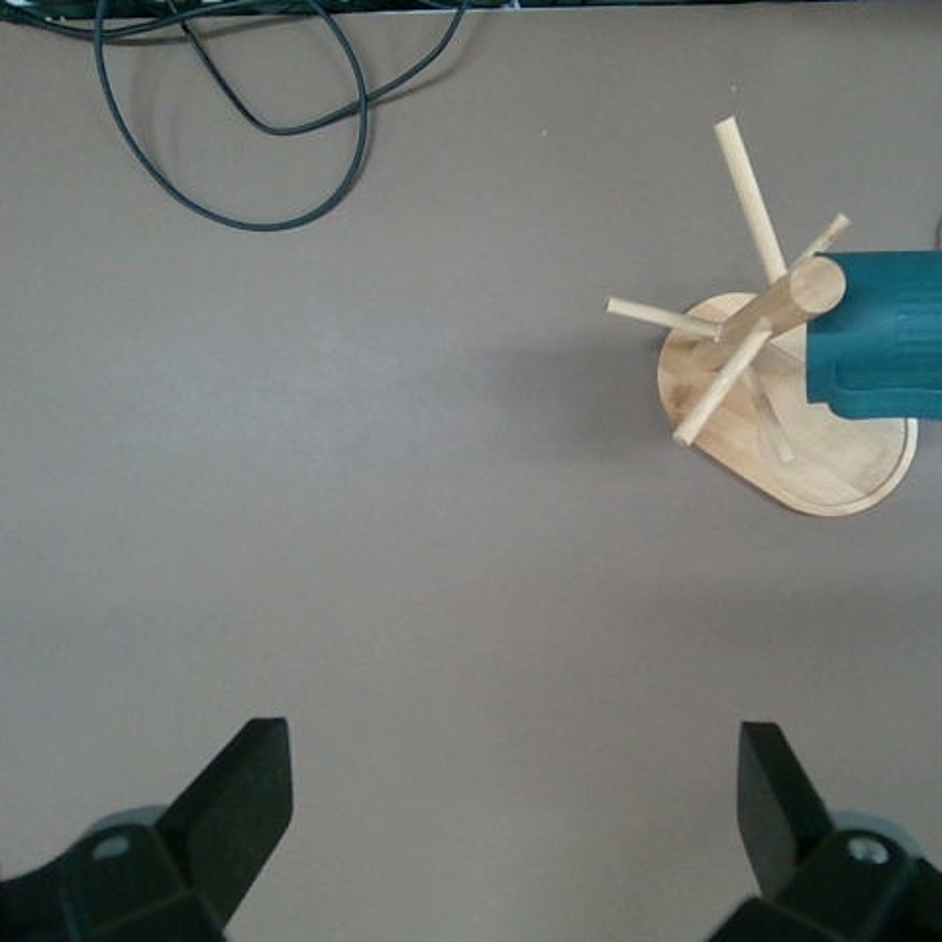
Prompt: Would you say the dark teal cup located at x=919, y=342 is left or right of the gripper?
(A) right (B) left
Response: (A) right

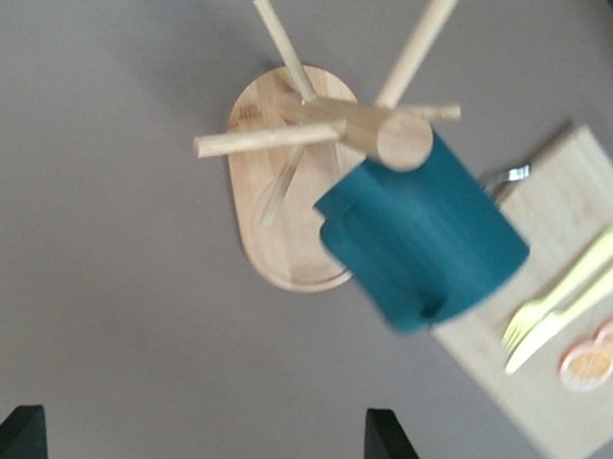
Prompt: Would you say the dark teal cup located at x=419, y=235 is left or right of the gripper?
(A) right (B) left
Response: (A) right

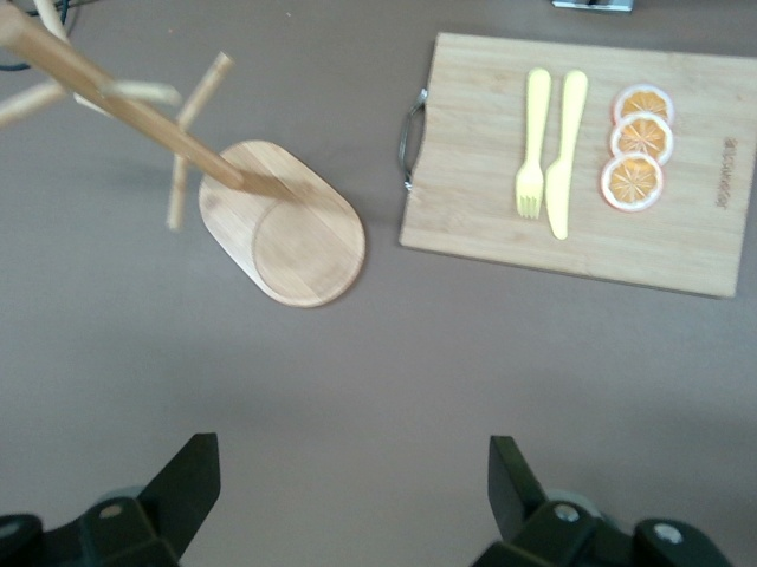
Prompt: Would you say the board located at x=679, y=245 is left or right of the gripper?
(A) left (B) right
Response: (B) right

